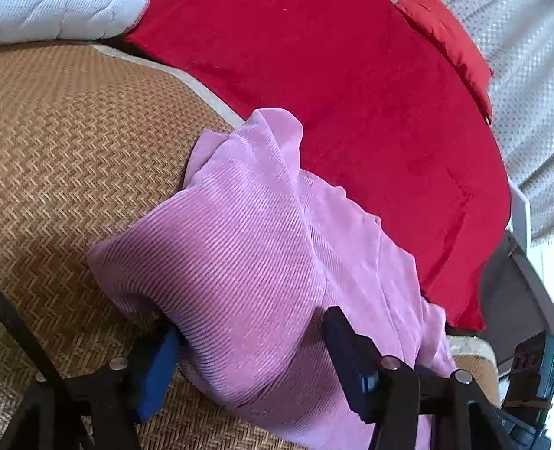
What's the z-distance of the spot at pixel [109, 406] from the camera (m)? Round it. 0.05 meters.
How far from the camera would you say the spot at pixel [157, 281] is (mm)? 85 millimeters.
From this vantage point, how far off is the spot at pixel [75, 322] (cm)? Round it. 9 centimeters.
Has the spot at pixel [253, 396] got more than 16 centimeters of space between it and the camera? No.
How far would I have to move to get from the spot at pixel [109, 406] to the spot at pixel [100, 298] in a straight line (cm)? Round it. 7 centimeters.
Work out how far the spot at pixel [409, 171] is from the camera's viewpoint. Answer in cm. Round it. 43 centimeters.
